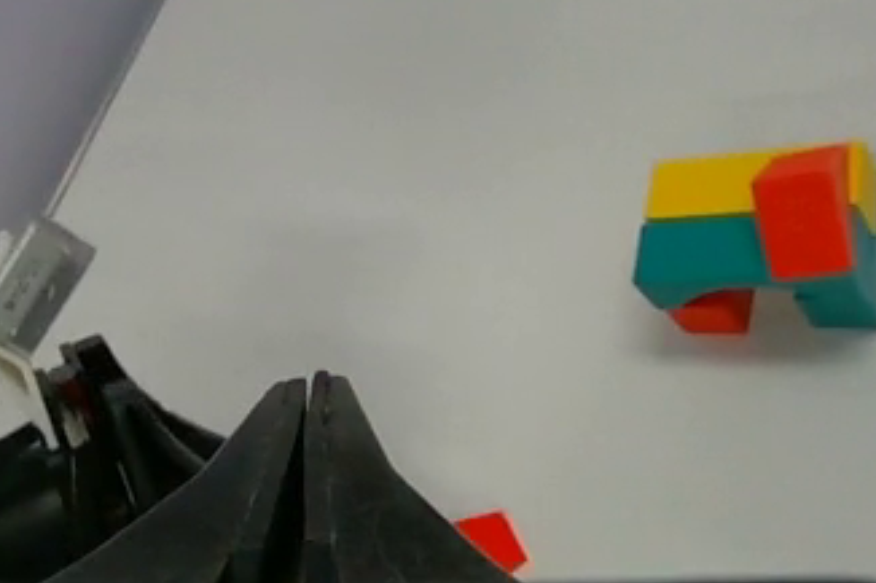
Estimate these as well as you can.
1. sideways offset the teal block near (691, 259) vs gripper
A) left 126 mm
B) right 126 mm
B
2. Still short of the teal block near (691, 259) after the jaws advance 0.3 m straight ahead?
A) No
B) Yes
A
